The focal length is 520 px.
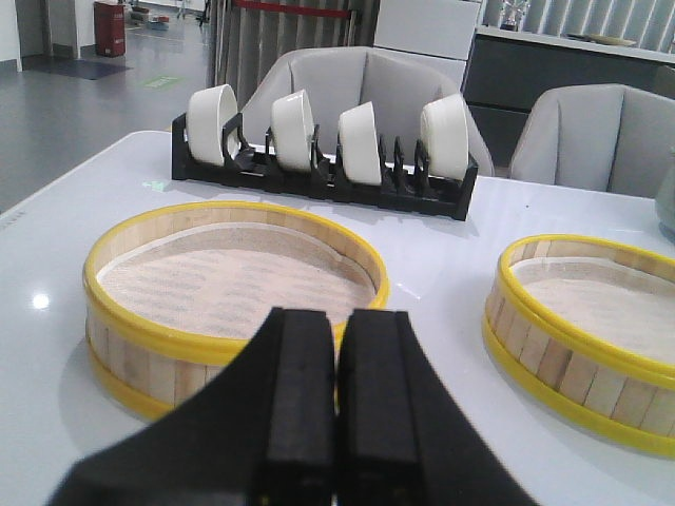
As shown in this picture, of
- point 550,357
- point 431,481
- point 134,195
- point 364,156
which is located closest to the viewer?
point 431,481

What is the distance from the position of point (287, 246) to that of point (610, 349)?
0.279 meters

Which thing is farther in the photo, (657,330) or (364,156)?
(364,156)

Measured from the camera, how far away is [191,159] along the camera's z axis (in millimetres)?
695

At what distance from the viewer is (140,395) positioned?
32.1 centimetres

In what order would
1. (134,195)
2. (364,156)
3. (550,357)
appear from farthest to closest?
(364,156) > (134,195) > (550,357)

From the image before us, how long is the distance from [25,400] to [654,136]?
1.172 m

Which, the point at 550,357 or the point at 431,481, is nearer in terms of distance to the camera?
the point at 431,481

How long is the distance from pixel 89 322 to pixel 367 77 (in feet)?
2.703

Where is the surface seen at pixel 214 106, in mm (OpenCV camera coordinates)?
(-161, -159, 674)

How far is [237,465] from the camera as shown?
2.58 inches

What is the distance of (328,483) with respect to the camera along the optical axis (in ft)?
0.232

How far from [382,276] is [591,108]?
2.913 feet

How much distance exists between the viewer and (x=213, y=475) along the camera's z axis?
2.48 inches

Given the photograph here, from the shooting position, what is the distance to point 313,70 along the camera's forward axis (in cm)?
102.0

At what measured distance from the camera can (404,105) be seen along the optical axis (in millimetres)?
1027

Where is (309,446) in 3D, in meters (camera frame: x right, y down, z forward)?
(-0.004, 0.031, 0.073)

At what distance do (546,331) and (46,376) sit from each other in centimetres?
34.4

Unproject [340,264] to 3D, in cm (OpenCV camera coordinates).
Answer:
(0.2, 3.1, 46.8)

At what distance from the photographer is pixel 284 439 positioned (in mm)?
74

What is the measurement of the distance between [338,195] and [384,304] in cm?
34.6

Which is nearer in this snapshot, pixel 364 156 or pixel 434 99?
pixel 364 156

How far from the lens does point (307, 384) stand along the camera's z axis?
8.7 centimetres
